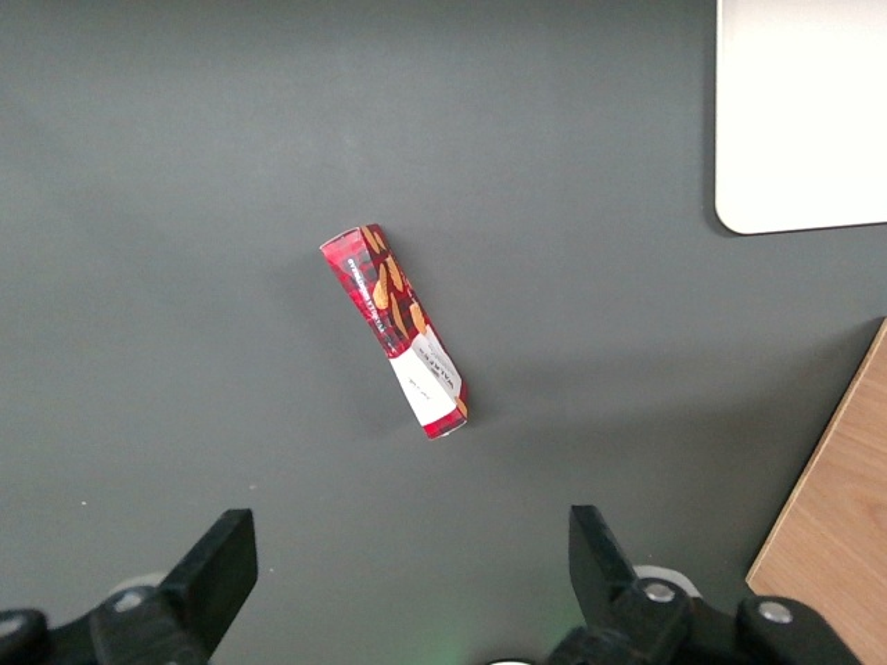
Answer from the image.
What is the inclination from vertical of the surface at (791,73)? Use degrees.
89
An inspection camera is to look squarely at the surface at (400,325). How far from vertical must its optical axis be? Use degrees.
76
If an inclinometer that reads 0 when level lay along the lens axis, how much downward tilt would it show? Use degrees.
79
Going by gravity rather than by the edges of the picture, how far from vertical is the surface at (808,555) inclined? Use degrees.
5
